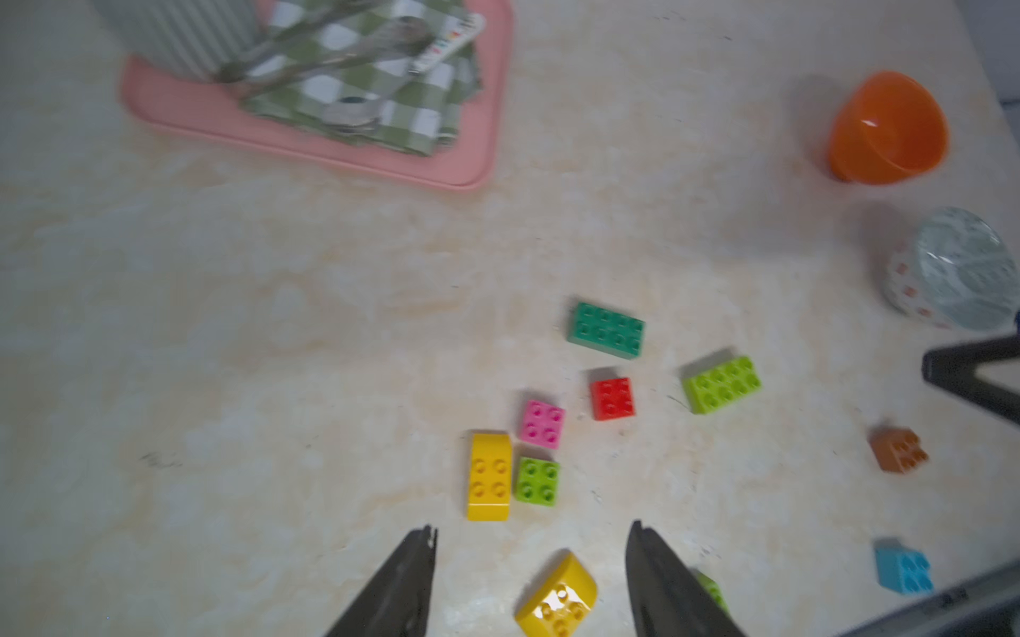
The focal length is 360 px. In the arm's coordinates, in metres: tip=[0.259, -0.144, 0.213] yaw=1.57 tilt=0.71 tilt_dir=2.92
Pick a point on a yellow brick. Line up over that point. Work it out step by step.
Yellow brick: at (490, 445)
Spot straight below the gripper: (478, 463)
Gap right in the picture ≈ 0.009 m
Gap up in the picture ≈ 0.012 m
Picture right, in the arm's axes = (cos(yaw), sin(yaw)) = (cos(1.57), sin(1.57)) = (0.001, 1.000)
Picture up, in the arm's axes = (-sin(yaw), cos(yaw)) = (-1.000, 0.001)
Move = gap right × picture right + gap up × picture up = 0.009 × (0.001, 1.000) + 0.012 × (-1.000, 0.001) = (-0.012, 0.009) m
Goal = tip + move = (0.259, -0.144) + (-0.012, 0.009) = (0.247, -0.135) m
Distance to move = √((-0.012)² + 0.009²) = 0.015 m
Lined up to begin with (within 0.02 m)? 0.015 < 0.02, so yes
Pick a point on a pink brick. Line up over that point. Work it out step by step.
Pink brick: at (543, 416)
Spot straight below the gripper: (478, 463)
Gap right in the picture ≈ 0.051 m
Gap up in the picture ≈ 0.032 m
Picture right, in the arm's axes = (cos(yaw), sin(yaw)) = (cos(1.57), sin(1.57)) = (0.001, 1.000)
Picture up, in the arm's axes = (-sin(yaw), cos(yaw)) = (-1.000, 0.001)
Move = gap right × picture right + gap up × picture up = 0.051 × (0.001, 1.000) + 0.032 × (-1.000, 0.001) = (-0.032, 0.051) m
Goal = tip + move = (0.259, -0.144) + (-0.032, 0.051) = (0.227, -0.093) m
Distance to move = √((-0.032)² + 0.051²) = 0.060 m
Lined up to begin with (within 0.02 m)? 0.060 ≥ 0.02, so no
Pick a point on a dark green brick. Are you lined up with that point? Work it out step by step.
Dark green brick: at (603, 330)
Spot straight below the gripper: (478, 463)
Gap right in the picture ≈ 0.103 m
Gap up in the picture ≈ 0.100 m
Picture right, in the arm's axes = (cos(yaw), sin(yaw)) = (cos(1.57), sin(1.57)) = (0.001, 1.000)
Picture up, in the arm's axes = (-sin(yaw), cos(yaw)) = (-1.000, 0.001)
Move = gap right × picture right + gap up × picture up = 0.103 × (0.001, 1.000) + 0.100 × (-1.000, 0.001) = (-0.100, 0.103) m
Goal = tip + move = (0.259, -0.144) + (-0.100, 0.103) = (0.159, -0.041) m
Distance to move = √((-0.100)² + 0.103²) = 0.144 m
Lined up (within 0.02 m)? 0.144 ≥ 0.02, so no
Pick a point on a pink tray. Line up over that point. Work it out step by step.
Pink tray: at (182, 107)
Spot straight below the gripper: (478, 463)
Gap right in the picture ≈ -0.248 m
Gap up in the picture ≈ 0.266 m
Picture right, in the arm's axes = (cos(yaw), sin(yaw)) = (cos(1.57), sin(1.57)) = (0.001, 1.000)
Picture up, in the arm's axes = (-sin(yaw), cos(yaw)) = (-1.000, 0.001)
Move = gap right × picture right + gap up × picture up = -0.248 × (0.001, 1.000) + 0.266 × (-1.000, 0.001) = (-0.266, -0.248) m
Goal = tip + move = (0.259, -0.144) + (-0.266, -0.248) = (-0.007, -0.392) m
Distance to move = √((-0.266)² + (-0.248)²) = 0.364 m
Lined up to begin with (within 0.02 m)? 0.364 ≥ 0.02, so no
